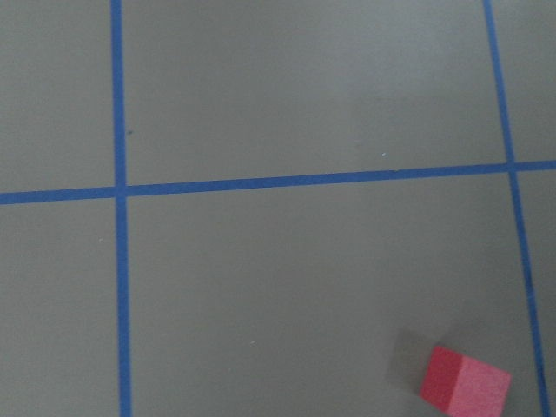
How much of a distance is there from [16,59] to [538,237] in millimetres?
550

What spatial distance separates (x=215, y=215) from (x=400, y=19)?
11.42 inches

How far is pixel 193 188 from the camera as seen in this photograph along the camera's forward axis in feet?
1.25

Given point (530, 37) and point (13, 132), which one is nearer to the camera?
point (13, 132)

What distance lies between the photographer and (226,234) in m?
0.38

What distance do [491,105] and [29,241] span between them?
482mm

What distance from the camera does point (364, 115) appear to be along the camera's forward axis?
1.366 ft

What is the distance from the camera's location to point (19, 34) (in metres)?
0.37

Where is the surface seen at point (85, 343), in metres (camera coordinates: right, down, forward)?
(-0.168, 0.116, 0.351)

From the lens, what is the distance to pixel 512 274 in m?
0.42

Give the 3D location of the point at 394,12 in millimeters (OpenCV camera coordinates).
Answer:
(127, -214, 437)

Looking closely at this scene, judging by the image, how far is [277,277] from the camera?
0.38m

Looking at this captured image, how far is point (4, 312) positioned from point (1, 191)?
0.10 meters

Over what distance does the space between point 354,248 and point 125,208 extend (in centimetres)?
22.0

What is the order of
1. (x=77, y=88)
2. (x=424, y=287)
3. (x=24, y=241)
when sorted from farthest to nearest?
1. (x=424, y=287)
2. (x=77, y=88)
3. (x=24, y=241)

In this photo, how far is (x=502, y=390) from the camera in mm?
352

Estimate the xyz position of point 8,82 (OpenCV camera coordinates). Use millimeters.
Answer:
(-247, -117, 367)

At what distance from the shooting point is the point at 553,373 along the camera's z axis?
413 millimetres

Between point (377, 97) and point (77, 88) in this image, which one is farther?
point (377, 97)

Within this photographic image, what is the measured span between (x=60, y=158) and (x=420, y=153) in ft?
1.15

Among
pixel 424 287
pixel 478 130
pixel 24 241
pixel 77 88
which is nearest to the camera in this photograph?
pixel 24 241

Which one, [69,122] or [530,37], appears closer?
[69,122]

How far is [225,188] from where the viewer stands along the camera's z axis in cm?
38.5
